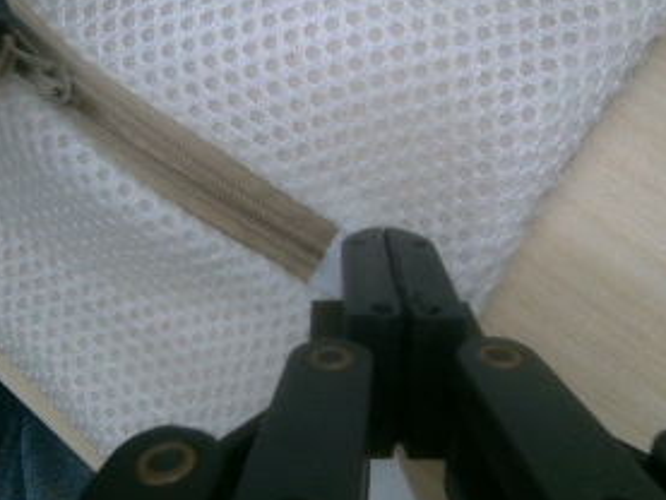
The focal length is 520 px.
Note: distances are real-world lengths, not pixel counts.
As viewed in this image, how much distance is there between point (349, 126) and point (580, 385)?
0.072 m

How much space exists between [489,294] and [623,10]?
62mm

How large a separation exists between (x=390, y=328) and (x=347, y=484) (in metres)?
0.024

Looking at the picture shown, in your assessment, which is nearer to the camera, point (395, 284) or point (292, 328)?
point (395, 284)

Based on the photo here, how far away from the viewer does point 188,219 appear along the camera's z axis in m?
0.116

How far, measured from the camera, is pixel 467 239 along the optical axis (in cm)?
10.6

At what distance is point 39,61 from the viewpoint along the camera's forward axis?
0.394ft

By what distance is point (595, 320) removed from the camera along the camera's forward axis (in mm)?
107

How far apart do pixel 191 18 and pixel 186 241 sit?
0.165ft

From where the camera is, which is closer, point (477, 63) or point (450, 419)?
point (450, 419)

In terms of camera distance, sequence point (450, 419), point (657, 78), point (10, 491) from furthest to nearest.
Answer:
point (10, 491) > point (657, 78) > point (450, 419)

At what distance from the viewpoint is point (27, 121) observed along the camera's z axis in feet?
0.401

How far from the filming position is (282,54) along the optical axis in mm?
113

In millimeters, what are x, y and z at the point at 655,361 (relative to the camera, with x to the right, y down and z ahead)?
(65, 23, 105)

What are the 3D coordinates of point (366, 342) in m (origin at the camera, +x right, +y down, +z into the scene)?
(0.004, 0.012, 0.069)

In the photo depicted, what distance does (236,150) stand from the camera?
115mm

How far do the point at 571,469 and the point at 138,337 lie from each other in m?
0.098

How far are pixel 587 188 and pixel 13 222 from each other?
132mm

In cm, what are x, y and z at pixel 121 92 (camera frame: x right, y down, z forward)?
(-4.9, -3.6, 12.0)

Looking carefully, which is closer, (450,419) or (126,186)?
(450,419)

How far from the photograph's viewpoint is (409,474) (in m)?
0.092

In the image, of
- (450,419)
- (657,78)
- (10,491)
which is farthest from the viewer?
(10,491)

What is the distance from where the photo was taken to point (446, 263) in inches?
4.18
